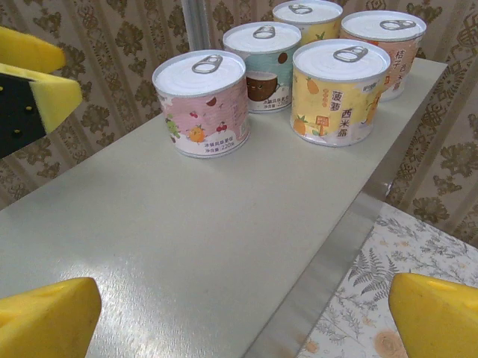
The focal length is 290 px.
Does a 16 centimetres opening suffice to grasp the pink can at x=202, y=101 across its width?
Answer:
yes
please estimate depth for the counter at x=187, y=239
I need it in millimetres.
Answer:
roughly 195 millimetres
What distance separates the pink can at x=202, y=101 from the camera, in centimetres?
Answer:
roughly 21.2 centimetres
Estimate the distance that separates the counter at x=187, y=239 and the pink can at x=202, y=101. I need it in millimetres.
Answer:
roughly 99 millimetres
